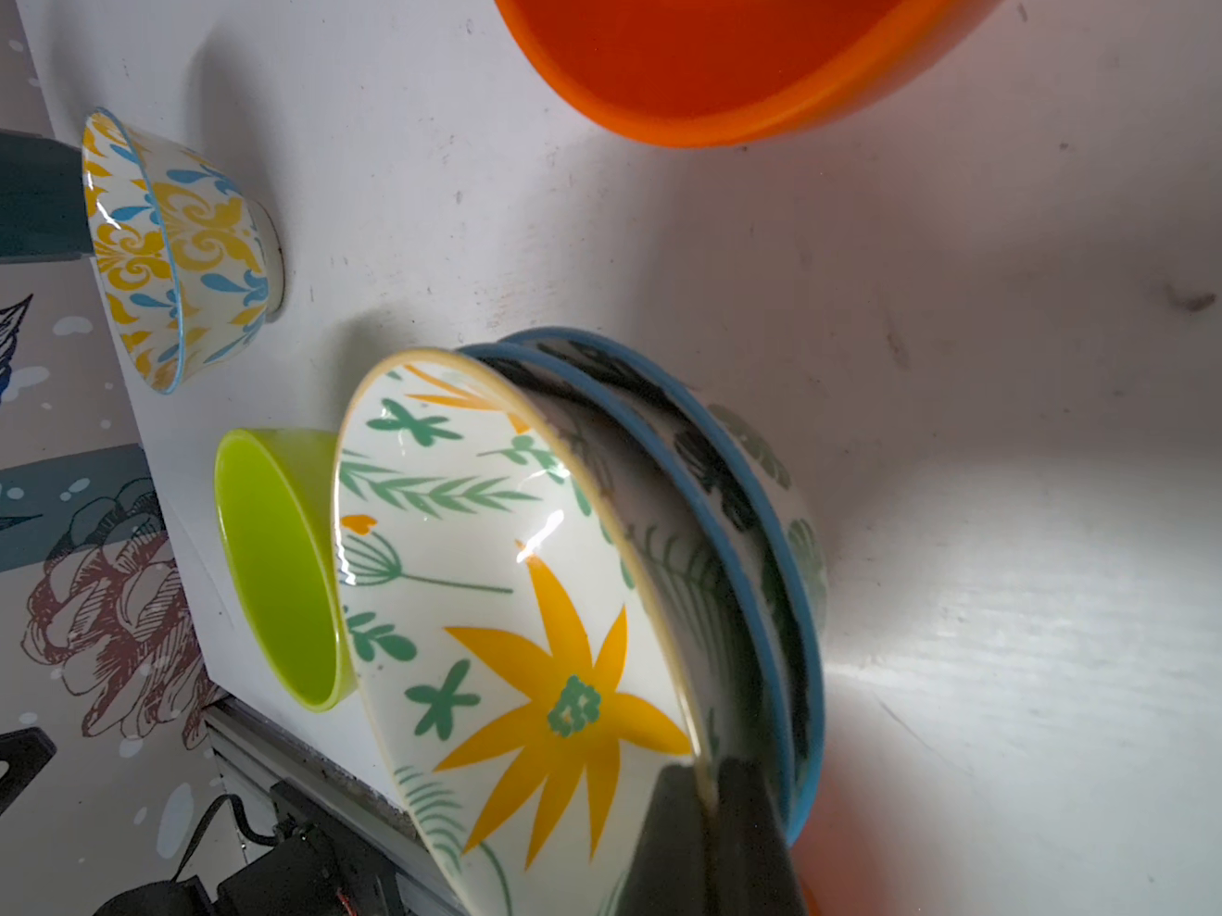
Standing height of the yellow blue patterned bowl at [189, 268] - 5.4 cm
